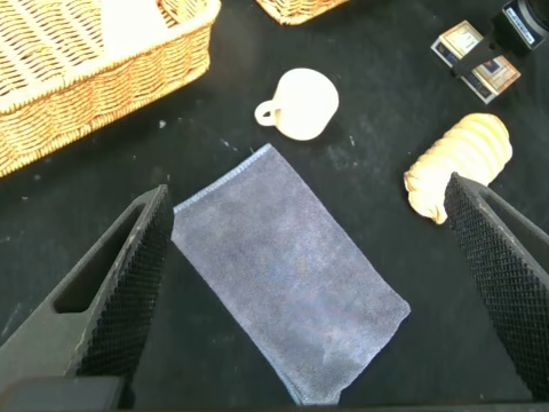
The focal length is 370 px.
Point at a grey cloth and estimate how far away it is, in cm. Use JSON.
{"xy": [304, 293], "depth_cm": 27.5}
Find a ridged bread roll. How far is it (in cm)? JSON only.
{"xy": [472, 150], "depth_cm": 34.9}
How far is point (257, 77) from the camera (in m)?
0.356
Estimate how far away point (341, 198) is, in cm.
32.9
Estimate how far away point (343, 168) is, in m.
0.343
